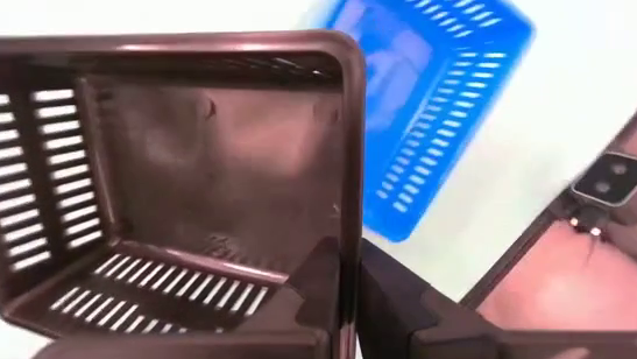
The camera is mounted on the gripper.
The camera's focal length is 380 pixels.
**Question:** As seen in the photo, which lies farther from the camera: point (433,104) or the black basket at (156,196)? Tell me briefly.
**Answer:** My answer is point (433,104).

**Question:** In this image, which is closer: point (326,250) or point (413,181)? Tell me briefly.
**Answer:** Closer: point (326,250)

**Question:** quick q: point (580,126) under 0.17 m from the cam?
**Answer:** no

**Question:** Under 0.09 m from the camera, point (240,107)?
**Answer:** no

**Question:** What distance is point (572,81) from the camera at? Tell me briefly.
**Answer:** It's about 0.304 m away.

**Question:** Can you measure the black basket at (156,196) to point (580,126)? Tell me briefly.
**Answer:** Close to 0.330 m.

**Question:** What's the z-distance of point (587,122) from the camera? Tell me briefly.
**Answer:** About 0.316 m from the camera.

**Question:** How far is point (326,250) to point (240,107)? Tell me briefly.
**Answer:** About 0.077 m apart.

